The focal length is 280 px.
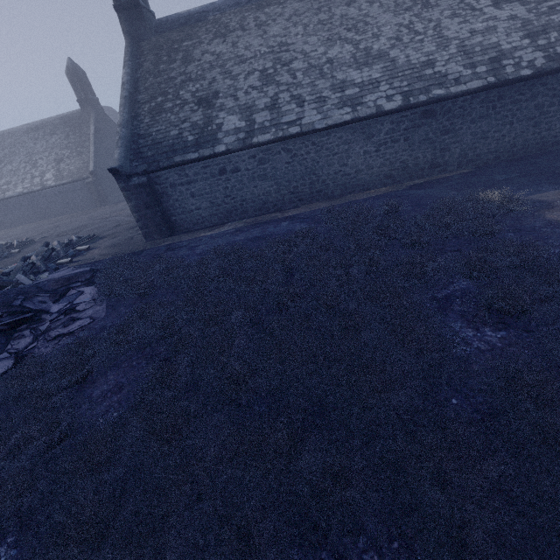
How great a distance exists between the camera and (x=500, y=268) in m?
5.22

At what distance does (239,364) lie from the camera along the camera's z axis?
4.31 metres

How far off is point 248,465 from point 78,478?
1.97m

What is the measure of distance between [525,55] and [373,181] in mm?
6708

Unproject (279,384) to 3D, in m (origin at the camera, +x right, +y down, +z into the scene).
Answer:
(-0.01, 1.45, 3.88)

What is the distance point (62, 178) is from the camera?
27219 mm

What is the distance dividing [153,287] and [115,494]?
564 centimetres

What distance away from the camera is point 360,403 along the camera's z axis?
3422mm

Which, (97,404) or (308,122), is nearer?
(97,404)

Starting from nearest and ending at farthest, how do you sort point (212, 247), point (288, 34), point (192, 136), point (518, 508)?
point (518, 508) → point (212, 247) → point (192, 136) → point (288, 34)

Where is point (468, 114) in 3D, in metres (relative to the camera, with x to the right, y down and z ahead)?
(7.28, -6.40, 10.80)

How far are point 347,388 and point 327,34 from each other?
48.5ft

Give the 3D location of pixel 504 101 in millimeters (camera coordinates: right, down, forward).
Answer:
(8517, -6757, 10625)

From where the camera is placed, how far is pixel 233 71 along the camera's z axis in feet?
40.5

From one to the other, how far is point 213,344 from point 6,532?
118 inches

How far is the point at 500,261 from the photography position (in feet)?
16.8

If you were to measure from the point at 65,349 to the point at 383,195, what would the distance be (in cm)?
1114

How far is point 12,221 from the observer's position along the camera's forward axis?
29.0 meters

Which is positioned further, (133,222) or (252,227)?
(133,222)

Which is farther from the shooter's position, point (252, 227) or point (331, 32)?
point (331, 32)

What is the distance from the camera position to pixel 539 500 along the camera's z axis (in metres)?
2.31

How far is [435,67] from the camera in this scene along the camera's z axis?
1079 centimetres

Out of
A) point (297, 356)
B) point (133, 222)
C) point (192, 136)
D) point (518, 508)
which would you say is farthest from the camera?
point (133, 222)
